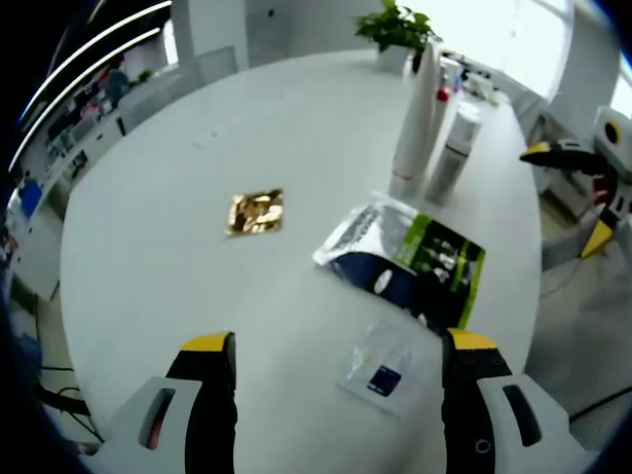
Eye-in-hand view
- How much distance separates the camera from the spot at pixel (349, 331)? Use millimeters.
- 166 millimetres.
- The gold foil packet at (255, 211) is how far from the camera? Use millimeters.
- 245 millimetres.
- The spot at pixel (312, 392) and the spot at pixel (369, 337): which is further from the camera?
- The spot at pixel (369, 337).
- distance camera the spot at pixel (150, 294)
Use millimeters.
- 188 millimetres.
